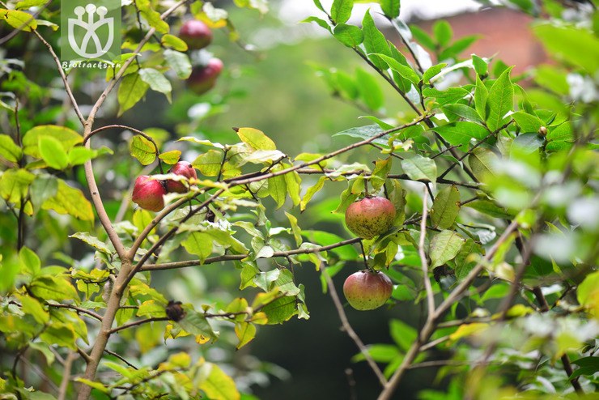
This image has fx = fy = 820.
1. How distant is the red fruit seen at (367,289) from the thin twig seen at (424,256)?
14.6 centimetres
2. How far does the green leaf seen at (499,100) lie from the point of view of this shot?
81.9 centimetres
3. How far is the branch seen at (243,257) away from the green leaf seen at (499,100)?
30.0 centimetres
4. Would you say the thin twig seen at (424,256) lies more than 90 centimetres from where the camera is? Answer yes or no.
no
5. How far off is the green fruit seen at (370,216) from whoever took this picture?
81.3 centimetres
